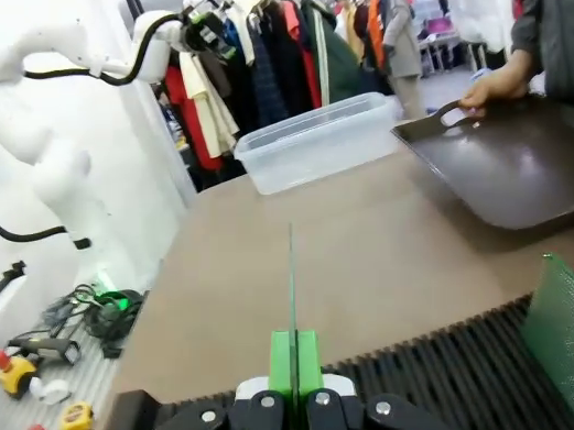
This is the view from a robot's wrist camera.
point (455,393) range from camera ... 23.4 centimetres
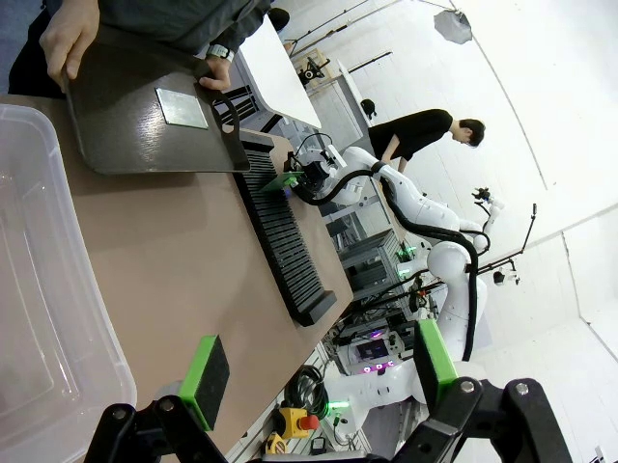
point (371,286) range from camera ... 261.5 centimetres
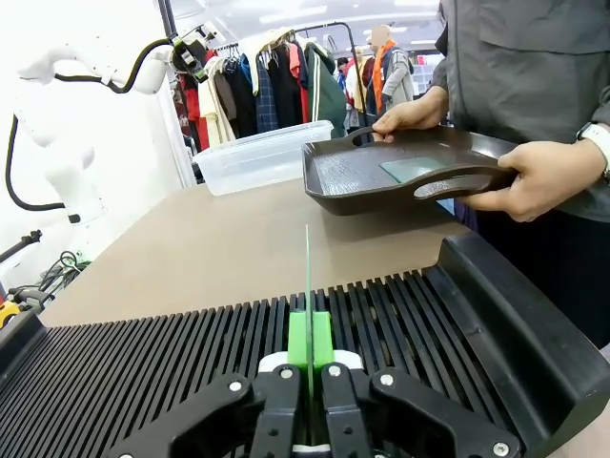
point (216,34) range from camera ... 78.1 centimetres
